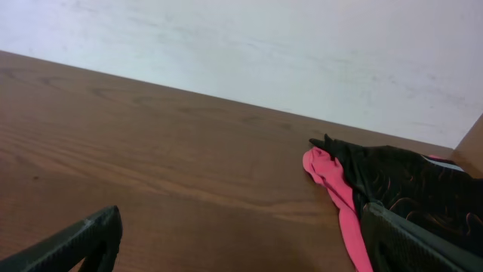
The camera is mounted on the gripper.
Tell the distance of the fingers tips to the black garment at (x=400, y=180). Roughly is fine.
=> approximately 388 mm
